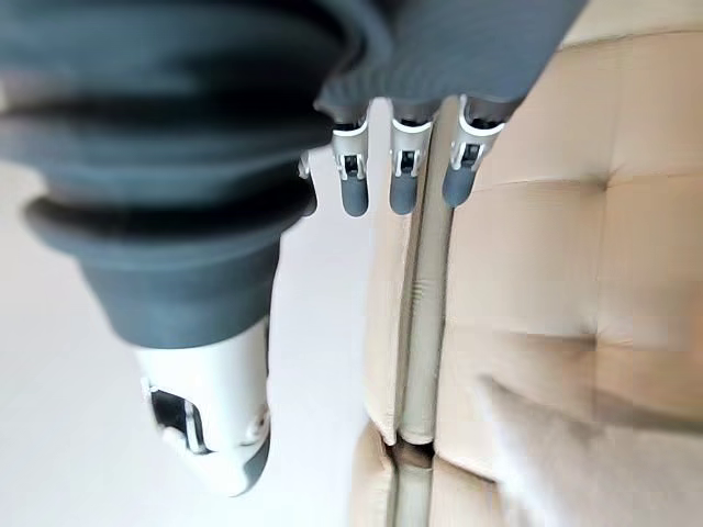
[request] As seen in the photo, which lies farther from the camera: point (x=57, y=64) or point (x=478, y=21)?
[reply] Point (x=478, y=21)
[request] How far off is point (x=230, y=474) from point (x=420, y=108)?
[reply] 121 mm
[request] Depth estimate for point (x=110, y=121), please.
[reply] 43 mm
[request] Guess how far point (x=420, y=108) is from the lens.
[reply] 116 mm
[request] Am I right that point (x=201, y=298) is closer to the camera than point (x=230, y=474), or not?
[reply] Yes
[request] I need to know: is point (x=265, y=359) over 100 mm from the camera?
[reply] No
